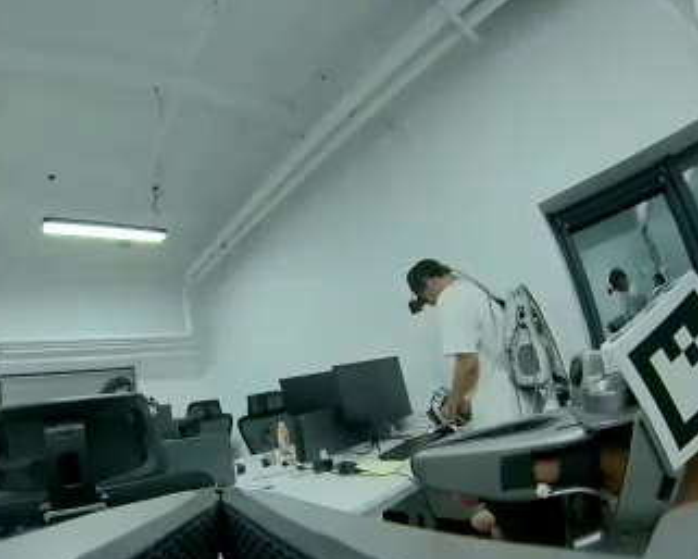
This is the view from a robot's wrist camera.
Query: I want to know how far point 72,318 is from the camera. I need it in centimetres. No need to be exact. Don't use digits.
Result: two hundred eighty-five centimetres
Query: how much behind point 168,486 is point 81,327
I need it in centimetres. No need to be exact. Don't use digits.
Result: two hundred forty-nine centimetres
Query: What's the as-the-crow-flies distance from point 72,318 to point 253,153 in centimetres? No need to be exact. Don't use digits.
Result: two hundred eighty centimetres
